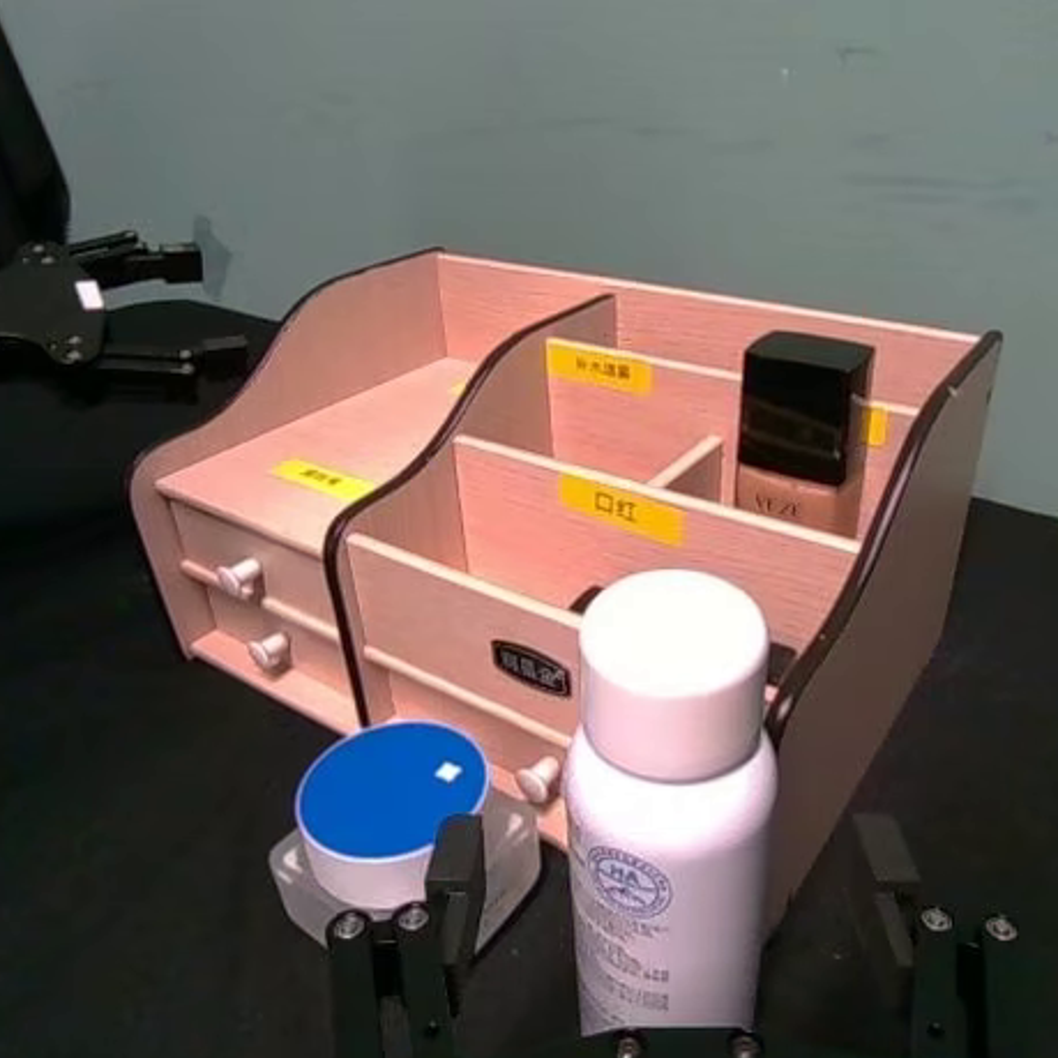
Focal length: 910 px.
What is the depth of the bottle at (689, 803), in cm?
17.8
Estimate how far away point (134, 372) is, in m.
0.376
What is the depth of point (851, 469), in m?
0.299
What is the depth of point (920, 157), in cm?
46.2
